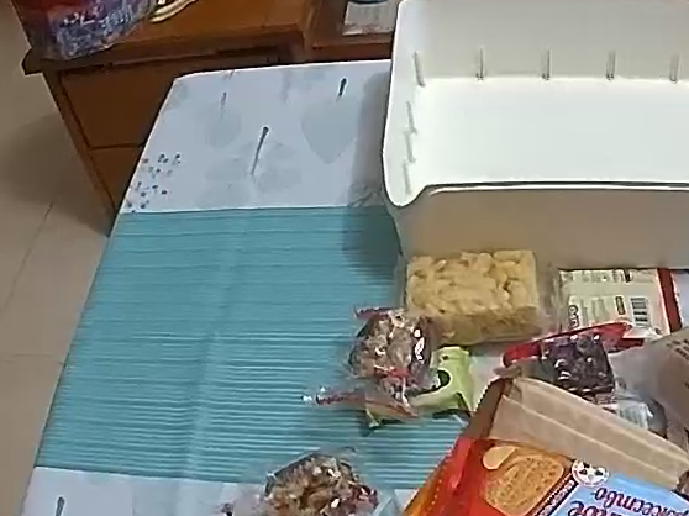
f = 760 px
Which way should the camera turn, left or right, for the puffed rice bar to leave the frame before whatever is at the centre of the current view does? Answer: left
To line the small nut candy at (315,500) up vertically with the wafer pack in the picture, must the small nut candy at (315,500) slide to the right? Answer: yes
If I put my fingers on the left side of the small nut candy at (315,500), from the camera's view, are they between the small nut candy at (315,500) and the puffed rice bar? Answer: no
